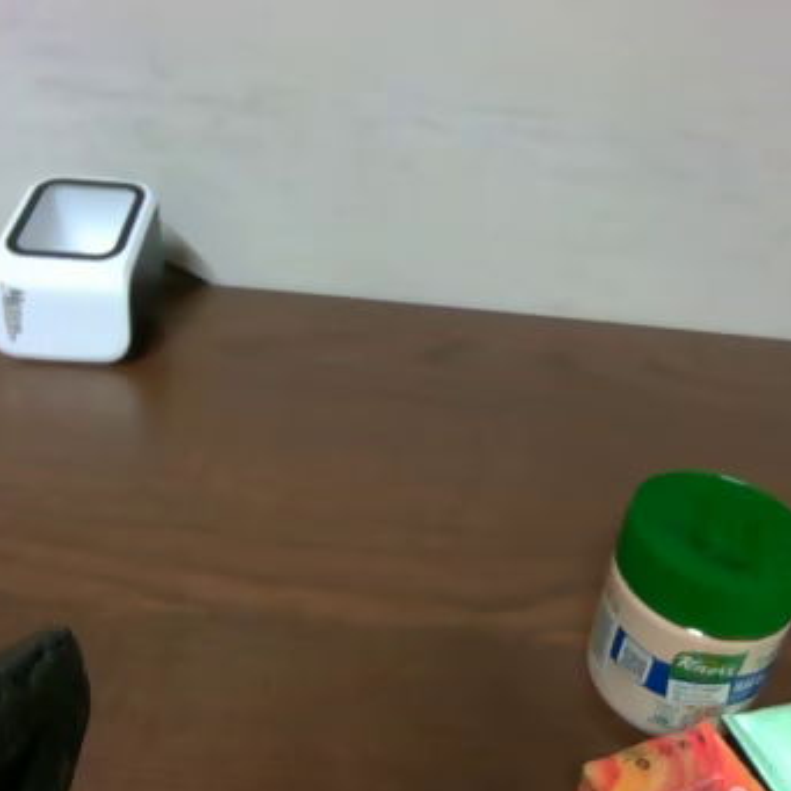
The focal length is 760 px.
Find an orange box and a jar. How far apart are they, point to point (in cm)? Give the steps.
Orange box: at (676, 787), depth: about 23.6 cm
Jar: at (717, 555), depth: about 25.4 cm
Offset across the image: about 7.2 cm
Depth offset = 25.4 - 23.6 = 1.8 cm
Distance = sqrt(offset across the image^2 + depth offset^2) = sqrt(7.2^2 + 1.8^2) = 7.4 cm
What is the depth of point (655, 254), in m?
0.604
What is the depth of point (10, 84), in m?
0.538
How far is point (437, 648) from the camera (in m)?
0.314
